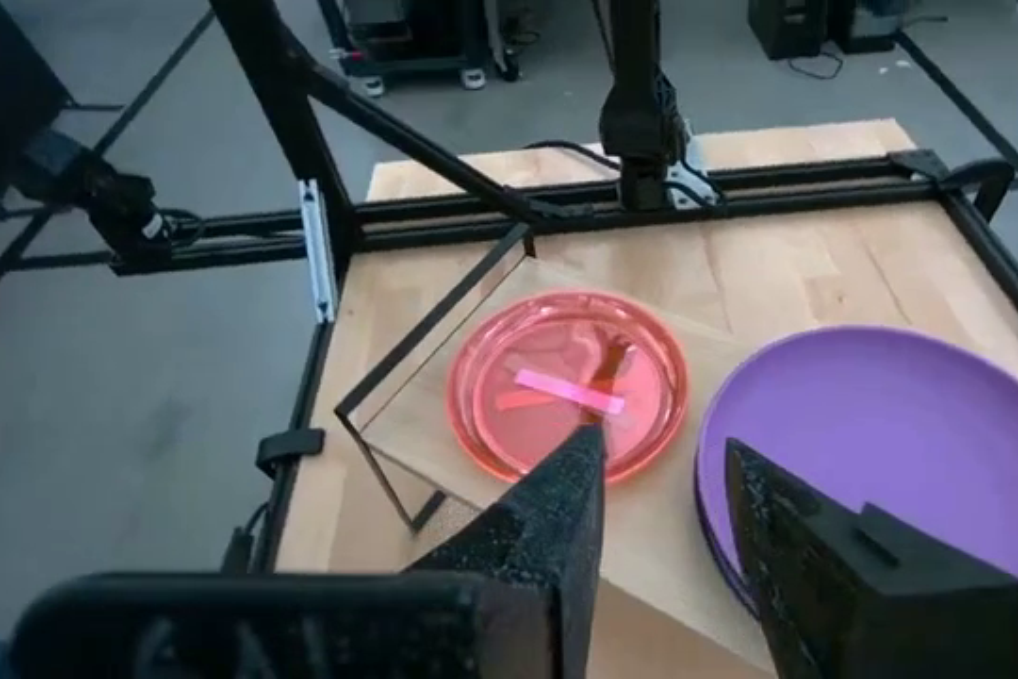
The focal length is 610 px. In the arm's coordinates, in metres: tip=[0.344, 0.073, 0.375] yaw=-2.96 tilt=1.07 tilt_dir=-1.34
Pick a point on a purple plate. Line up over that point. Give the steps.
Purple plate: at (915, 453)
Going straight down, the gripper lands: below the image
Gap right in the image ≈ 0.141 m
Gap up in the image ≈ 0.111 m
Image right, in the arm's axes = (cos(yaw), sin(yaw)) = (cos(-2.96), sin(-2.96)) = (-0.984, -0.181)
Image up, in the arm's axes = (-sin(yaw), cos(yaw)) = (0.181, -0.984)
Move = gap right * image right + gap up * image up = 0.141 * (-0.984, -0.181) + 0.111 * (0.181, -0.984) = (-0.119, -0.135) m
Goal = tip + move = (0.344, 0.073) + (-0.119, -0.135) = (0.225, -0.062) m
Distance to move = sqrt((-0.119)^2 + (-0.135)^2) = 0.180 m
Lined up to begin with (within 0.02 m)? 0.180 >= 0.02, so no
